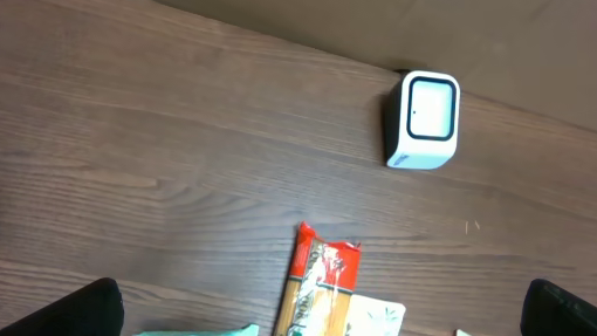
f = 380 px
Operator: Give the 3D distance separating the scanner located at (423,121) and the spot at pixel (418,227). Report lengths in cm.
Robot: approximately 15.3 centimeters
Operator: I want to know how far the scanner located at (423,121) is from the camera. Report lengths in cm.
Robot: approximately 51.1 centimeters
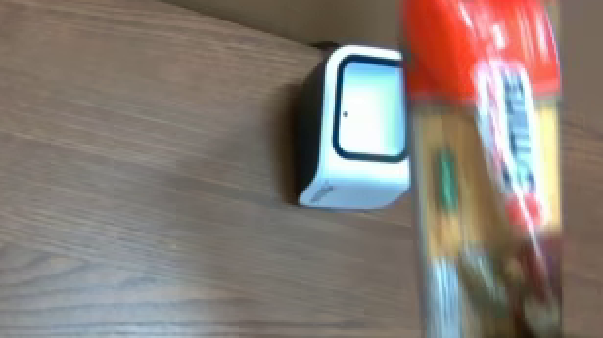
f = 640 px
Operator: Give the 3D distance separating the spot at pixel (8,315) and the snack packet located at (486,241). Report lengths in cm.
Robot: approximately 33.3 centimeters
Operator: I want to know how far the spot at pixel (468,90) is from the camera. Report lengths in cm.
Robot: approximately 29.6 centimeters
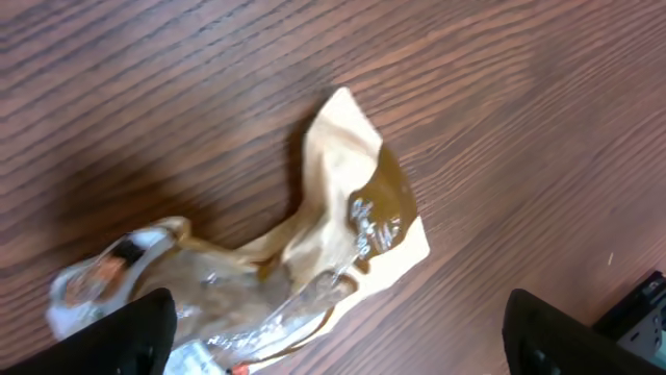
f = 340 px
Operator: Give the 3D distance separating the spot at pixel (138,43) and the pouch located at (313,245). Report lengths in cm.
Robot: approximately 13.7 centimeters
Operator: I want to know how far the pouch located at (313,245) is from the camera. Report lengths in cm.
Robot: approximately 18.6 centimeters
